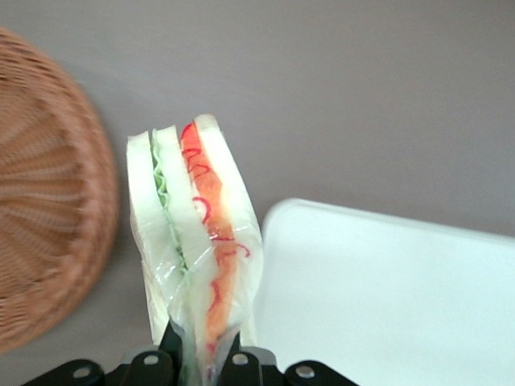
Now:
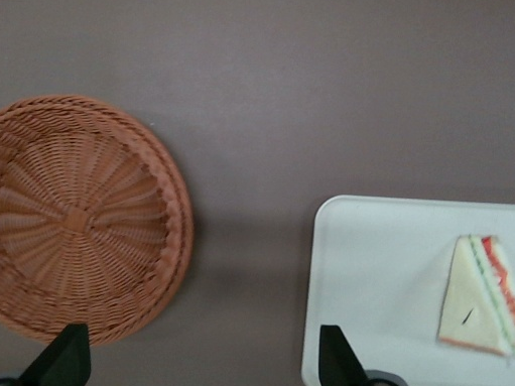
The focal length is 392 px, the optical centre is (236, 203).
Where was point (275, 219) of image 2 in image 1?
hidden
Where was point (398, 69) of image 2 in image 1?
[374, 67]
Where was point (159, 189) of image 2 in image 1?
[78, 164]
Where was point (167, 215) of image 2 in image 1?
[85, 197]
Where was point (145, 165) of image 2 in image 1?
[64, 131]
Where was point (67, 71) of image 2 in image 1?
out of view
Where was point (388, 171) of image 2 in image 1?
[351, 179]
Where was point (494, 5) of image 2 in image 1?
[474, 19]
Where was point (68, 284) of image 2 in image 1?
out of view
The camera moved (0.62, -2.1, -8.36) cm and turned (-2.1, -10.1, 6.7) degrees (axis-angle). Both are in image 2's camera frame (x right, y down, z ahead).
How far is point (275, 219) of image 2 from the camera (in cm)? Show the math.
Match in image 1: hidden, so can't triangulate
Depth: about 49.2 cm
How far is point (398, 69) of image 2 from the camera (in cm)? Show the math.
Match in image 1: (374, 67)
Lens distortion: small
With the camera's turn undone = (374, 67) rotated by (2.1, 10.1, -6.7) degrees = (440, 18)
Parallax in y = 18 - 69 = -51 px
Pixels from centre = 18 - 203 = -185 px
Depth = (focal length * move down - pixels from centre * move ahead) / parallax = (392 * (-2.1) - (-185) * (-8.36)) / (-51) = (-823.2 - 1546.6) / (-51) = -2369.8 / (-51) = 46.5 cm
